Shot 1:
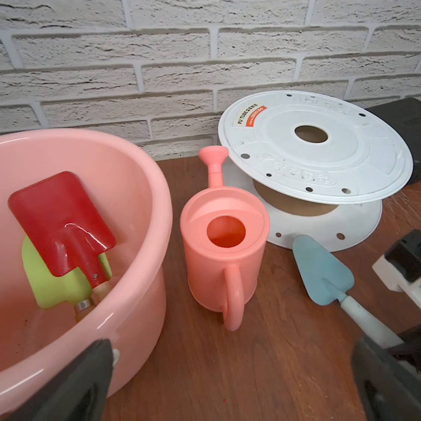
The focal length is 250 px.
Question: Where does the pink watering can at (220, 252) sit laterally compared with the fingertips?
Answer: left 1.2 cm

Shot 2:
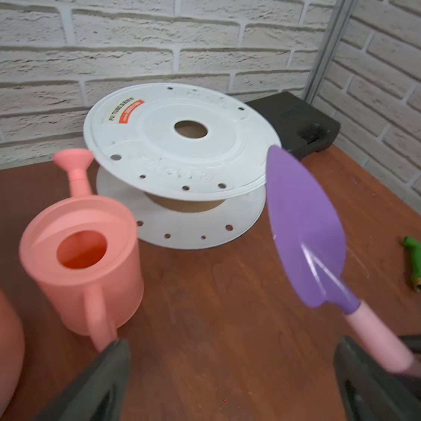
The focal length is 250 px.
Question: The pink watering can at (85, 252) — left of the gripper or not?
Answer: yes

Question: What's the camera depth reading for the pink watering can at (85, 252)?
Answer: 24.1 cm

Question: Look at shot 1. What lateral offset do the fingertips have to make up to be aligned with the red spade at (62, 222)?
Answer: left 17.0 cm

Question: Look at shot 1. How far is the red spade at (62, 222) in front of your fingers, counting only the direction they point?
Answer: 15.4 cm

